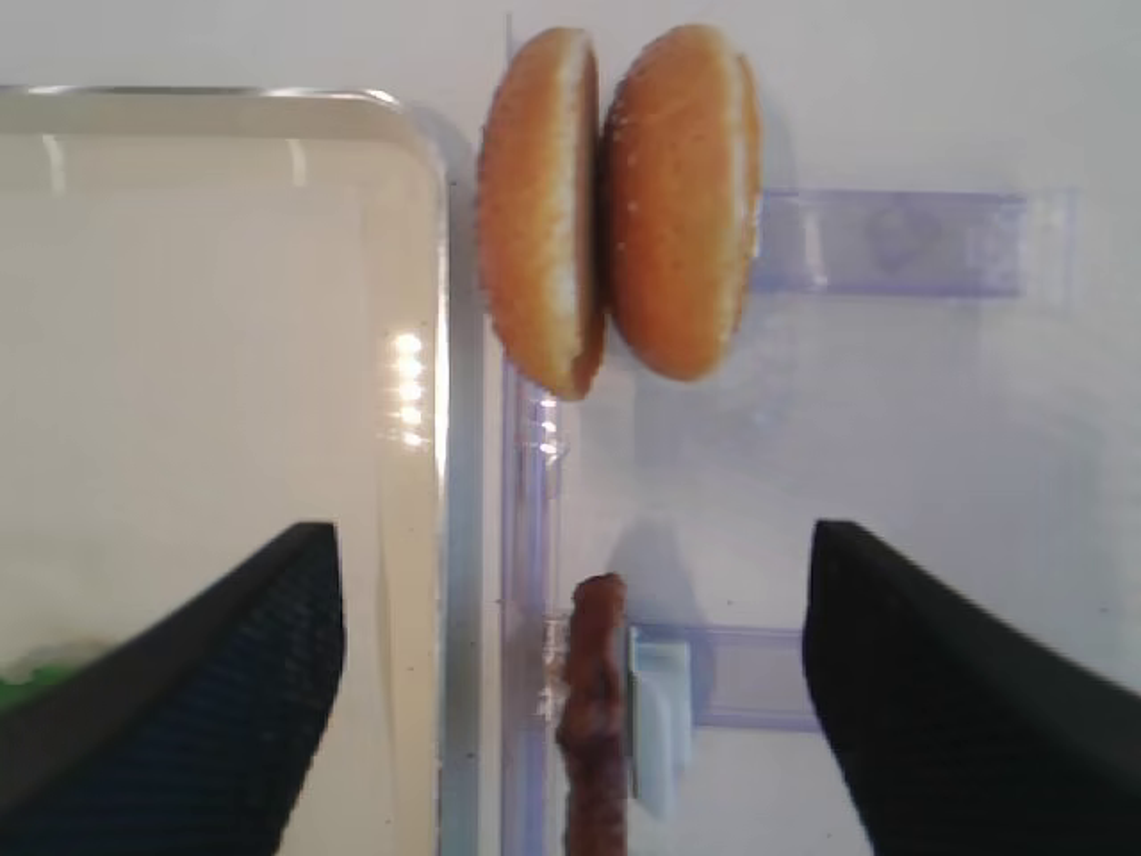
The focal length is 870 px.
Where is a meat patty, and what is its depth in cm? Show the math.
Position in the image: (592, 716)
Opposite edges: (562, 714), (623, 714)
Size in the image = 623 - 562 = 61 px
True size ≈ 1.5 cm
Depth = focal length × true size / size in the image = 870 × 1.5 / 61 = 21.4 cm
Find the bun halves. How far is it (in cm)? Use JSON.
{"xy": [615, 200], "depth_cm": 21.2}
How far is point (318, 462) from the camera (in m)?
0.304
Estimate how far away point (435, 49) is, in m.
0.293
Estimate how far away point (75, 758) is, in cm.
6.5
